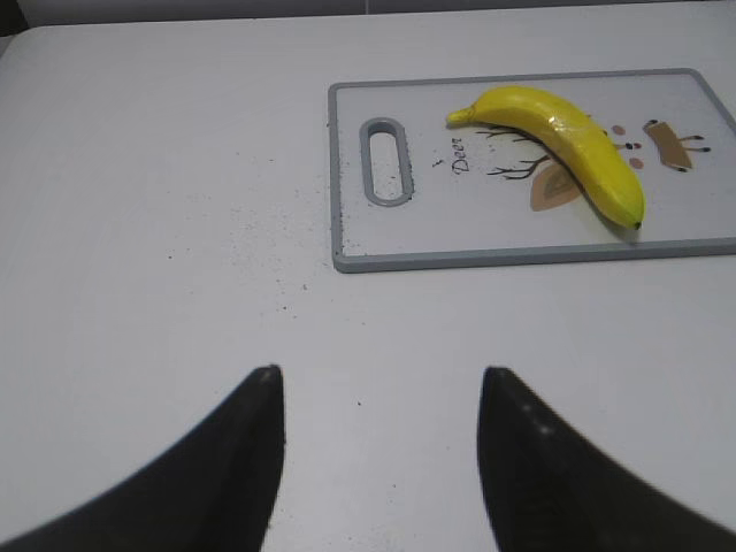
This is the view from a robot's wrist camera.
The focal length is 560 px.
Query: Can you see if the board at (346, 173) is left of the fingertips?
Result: yes
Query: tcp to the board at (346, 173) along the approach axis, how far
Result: 0.371 m
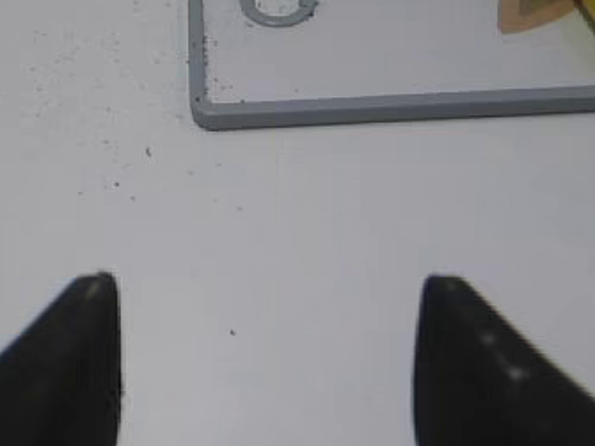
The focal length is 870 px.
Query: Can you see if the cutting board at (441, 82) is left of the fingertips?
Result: no
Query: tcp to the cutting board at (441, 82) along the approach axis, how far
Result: 0.300 m
